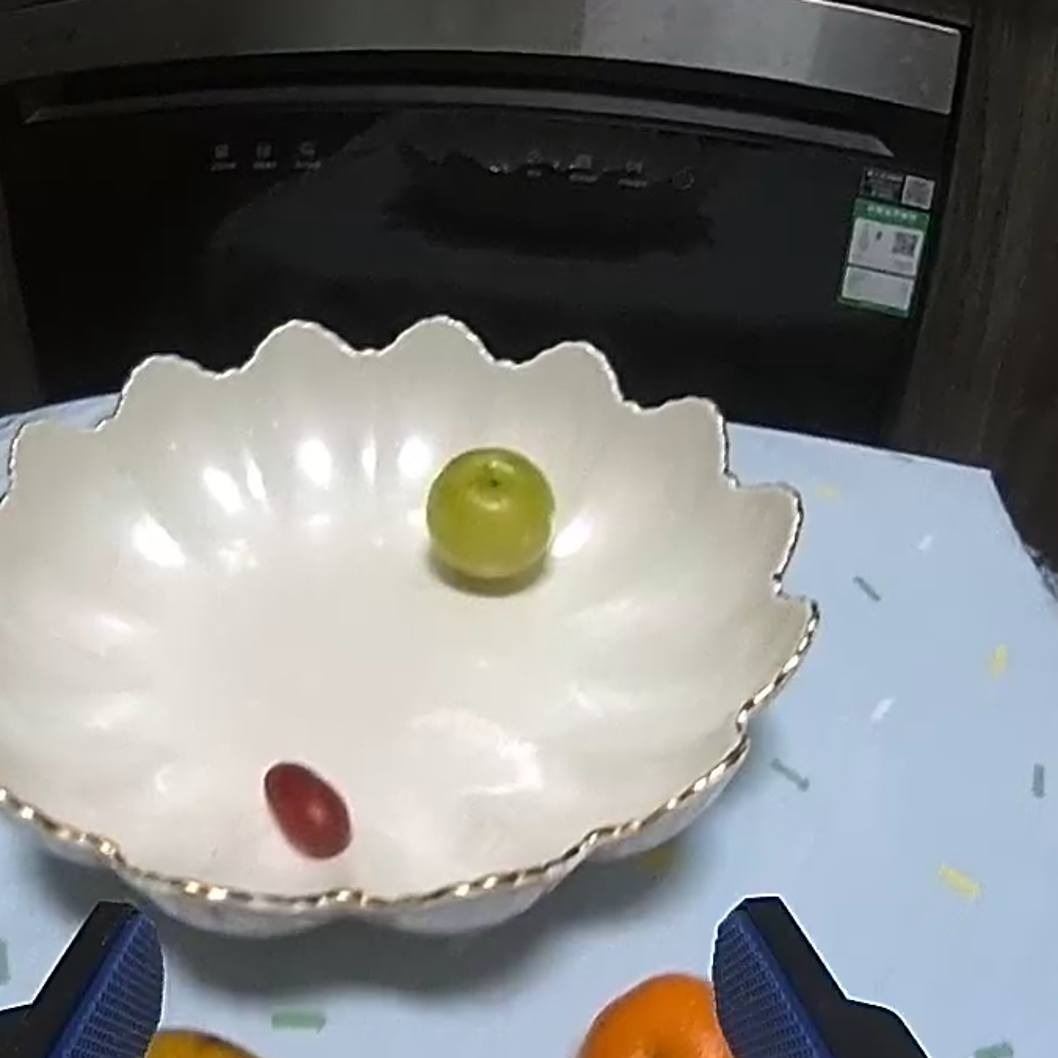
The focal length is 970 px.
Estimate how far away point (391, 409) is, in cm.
39.8
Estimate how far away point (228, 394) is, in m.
0.385
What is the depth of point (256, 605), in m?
0.358
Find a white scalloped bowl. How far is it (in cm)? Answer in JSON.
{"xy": [199, 585], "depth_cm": 36.6}
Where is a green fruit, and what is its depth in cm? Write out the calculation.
Location: (486, 500)
Opposite edges: (490, 447), (490, 582)
Size in the image = 582 − 447 = 135 px
Real size ≈ 4.9 cm
Distance from the camera = focal length × real size / size in the image = 970 × 4.9 / 135 = 35.2 cm
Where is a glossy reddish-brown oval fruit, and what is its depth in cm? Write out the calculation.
Location: (312, 818)
Opposite edges: (267, 771), (344, 848)
Size in the image = √((344 − 267)² + (848 − 771)²) = 109 px
Real size ≈ 3.2 cm
Distance from the camera = focal length × real size / size in the image = 970 × 3.2 / 109 = 28.5 cm
